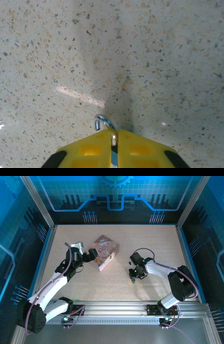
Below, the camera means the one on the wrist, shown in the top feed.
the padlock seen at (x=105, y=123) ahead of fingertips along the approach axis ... 10 millimeters
